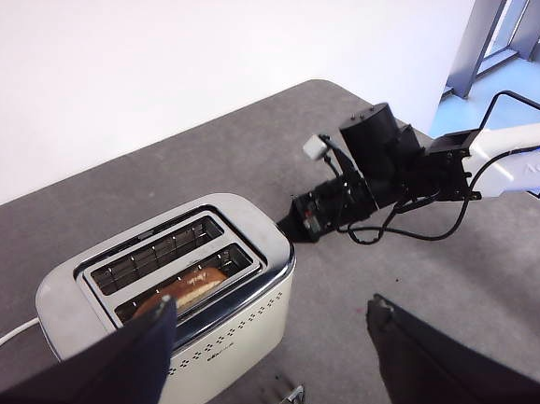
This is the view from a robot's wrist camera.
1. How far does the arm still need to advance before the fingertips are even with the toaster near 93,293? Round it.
About 25 cm.
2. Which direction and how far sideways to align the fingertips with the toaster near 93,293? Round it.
Left by 18 cm.
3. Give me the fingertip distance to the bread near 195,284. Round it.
About 32 cm.
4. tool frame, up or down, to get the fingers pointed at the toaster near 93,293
Down.
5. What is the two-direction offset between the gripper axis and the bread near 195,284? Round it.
Left by 8 cm and down by 14 cm.
